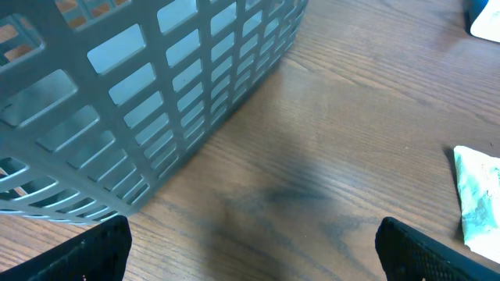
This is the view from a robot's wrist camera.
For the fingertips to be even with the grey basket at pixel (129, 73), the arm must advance 2 inches.
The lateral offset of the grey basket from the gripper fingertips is 2 inches left.
